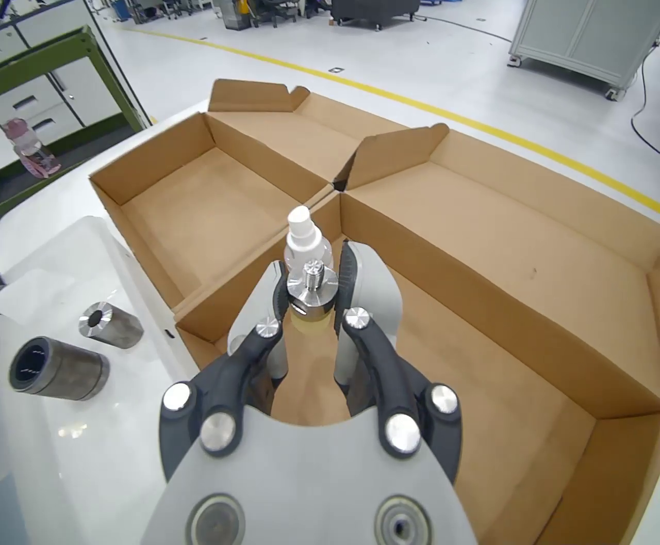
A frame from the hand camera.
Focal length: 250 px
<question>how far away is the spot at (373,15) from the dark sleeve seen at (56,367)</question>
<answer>Somewhere around 146.9 in.</answer>
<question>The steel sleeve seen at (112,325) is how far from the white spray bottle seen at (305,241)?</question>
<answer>The distance is about 8.9 in.</answer>
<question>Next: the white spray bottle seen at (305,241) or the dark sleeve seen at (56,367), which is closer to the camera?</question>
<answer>The white spray bottle is closest.</answer>
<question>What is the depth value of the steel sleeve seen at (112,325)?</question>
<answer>It's 9.6 in away.</answer>
